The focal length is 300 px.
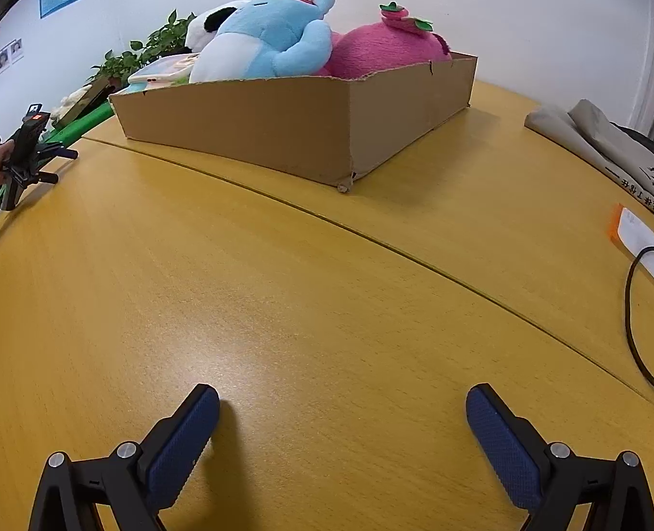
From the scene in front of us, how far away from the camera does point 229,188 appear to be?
22.0 cm

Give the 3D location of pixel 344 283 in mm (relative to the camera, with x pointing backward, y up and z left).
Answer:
(-147, -9, -9)

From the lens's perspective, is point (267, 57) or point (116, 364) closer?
point (116, 364)

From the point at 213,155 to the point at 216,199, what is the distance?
0.09m

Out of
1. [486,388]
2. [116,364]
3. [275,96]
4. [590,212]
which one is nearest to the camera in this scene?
[486,388]

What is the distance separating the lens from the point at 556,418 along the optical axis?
0.09 meters

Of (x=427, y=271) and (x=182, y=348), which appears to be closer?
(x=182, y=348)

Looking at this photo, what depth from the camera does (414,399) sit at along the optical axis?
0.343 feet

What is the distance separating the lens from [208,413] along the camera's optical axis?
3.68 inches

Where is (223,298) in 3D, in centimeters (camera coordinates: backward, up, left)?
(-14.5, -1.6, 5.3)

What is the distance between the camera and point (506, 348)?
0.378 ft

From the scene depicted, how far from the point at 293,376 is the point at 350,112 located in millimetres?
148

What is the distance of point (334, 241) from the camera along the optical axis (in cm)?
16.8

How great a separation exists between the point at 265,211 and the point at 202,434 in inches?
5.65

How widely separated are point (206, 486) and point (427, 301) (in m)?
0.13

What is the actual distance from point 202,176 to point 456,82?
0.994 ft

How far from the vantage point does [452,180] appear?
0.699ft

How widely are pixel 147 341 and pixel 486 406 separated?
156 millimetres

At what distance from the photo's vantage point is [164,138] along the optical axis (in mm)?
301

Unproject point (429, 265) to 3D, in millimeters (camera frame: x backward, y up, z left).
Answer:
(-152, 0, -55)

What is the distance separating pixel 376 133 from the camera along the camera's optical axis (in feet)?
0.65

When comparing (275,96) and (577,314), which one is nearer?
(577,314)

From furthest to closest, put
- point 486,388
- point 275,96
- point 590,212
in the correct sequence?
point 590,212 → point 275,96 → point 486,388
